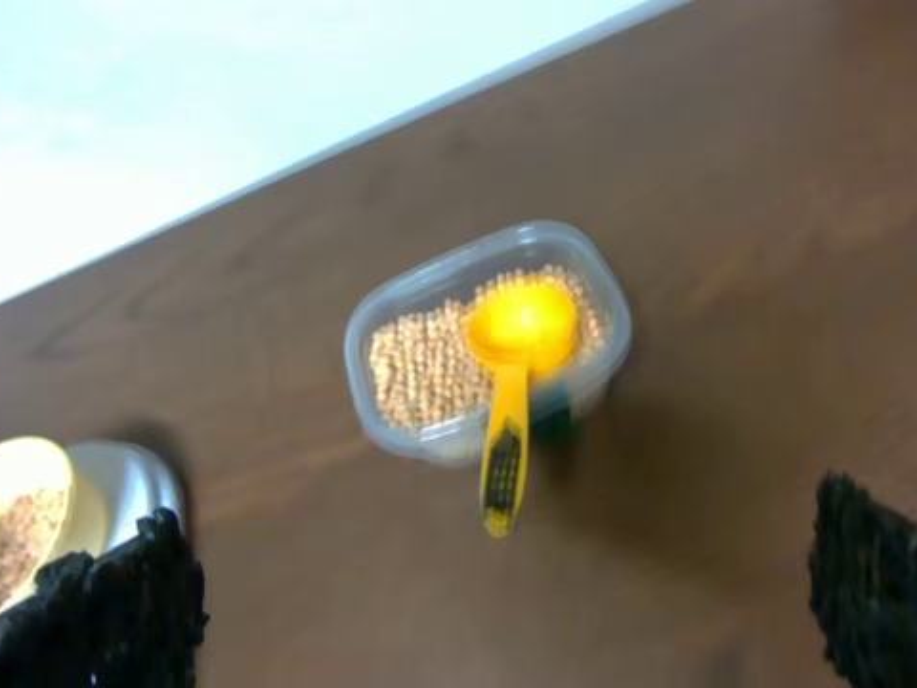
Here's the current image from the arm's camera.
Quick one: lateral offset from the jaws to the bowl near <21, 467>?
Left: 29.5 centimetres.
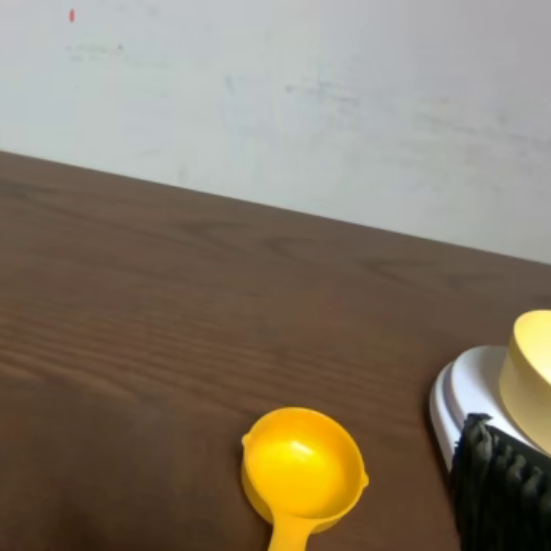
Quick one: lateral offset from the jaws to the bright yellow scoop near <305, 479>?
Right: 4.6 centimetres.
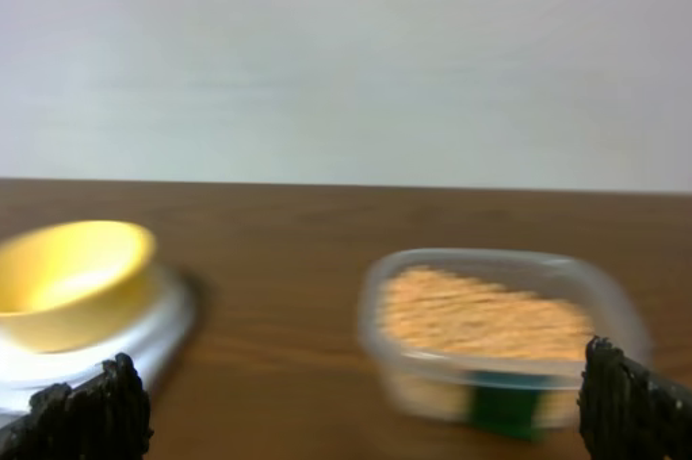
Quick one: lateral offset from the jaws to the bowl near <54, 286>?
Left: 24.5 centimetres.
